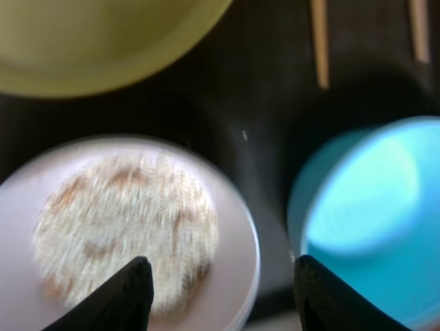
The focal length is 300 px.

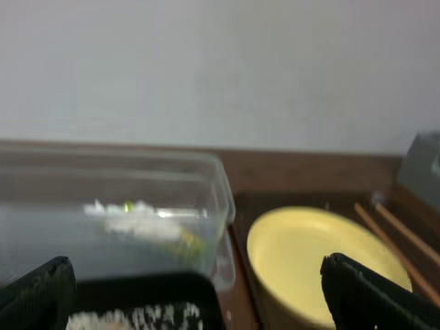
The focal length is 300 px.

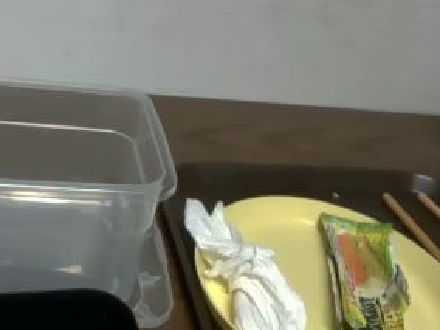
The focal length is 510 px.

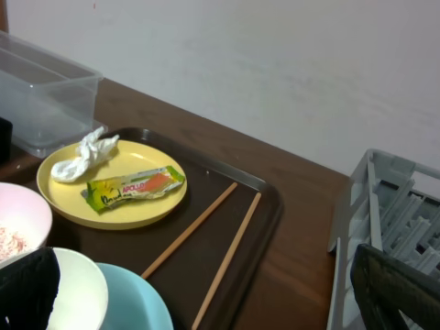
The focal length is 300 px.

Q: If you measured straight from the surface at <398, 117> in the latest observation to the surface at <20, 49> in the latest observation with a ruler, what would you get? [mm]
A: Around 680mm.
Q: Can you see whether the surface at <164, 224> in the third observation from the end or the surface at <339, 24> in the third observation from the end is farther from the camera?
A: My answer is the surface at <339, 24> in the third observation from the end.
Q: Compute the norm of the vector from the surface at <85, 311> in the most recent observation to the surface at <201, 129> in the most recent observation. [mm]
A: They're about 479mm apart.
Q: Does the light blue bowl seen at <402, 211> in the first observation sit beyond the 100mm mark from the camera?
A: yes
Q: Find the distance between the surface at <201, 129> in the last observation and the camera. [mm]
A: 612mm, roughly.
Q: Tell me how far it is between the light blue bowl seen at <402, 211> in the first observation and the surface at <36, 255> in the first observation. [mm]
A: 218mm
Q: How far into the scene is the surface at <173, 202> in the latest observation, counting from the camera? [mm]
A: The camera is 374mm from the surface at <173, 202> in the latest observation.
